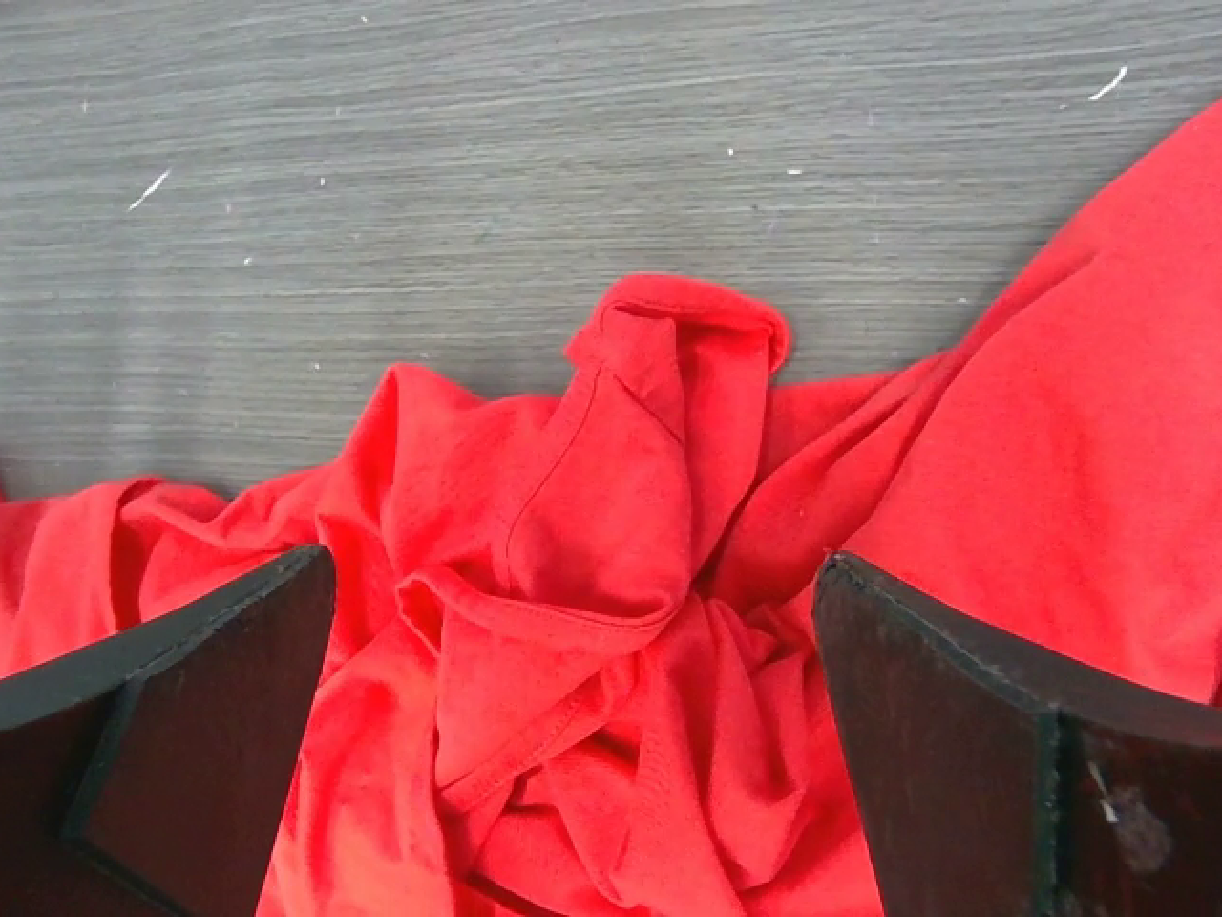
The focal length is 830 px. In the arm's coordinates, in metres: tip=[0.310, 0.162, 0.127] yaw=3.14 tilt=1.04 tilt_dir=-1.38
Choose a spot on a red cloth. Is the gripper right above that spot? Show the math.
Red cloth: at (573, 759)
Spot straight below the gripper: (654, 571)
Offset right in the picture ≈ -0.027 m
Offset up in the picture ≈ -0.052 m
Picture right, in the arm's axes = (cos(yaw), sin(yaw)) = (cos(3.14), sin(3.14)) = (-1.000, 0.002)
Picture up, in the arm's axes = (-sin(yaw), cos(yaw)) = (-0.002, -1.000)
Move = offset right * picture right + offset up * picture up = -0.027 * (-1.000, 0.002) + (-0.052) * (-0.002, -1.000) = (0.027, 0.052) m
New position = tip + move = (0.310, 0.162) + (0.027, 0.052) = (0.337, 0.214) m
Length of the move = sqrt(0.027^2 + 0.052^2) = 0.059 m
Lined up (within 0.02 m)? 0.059 >= 0.02, so no
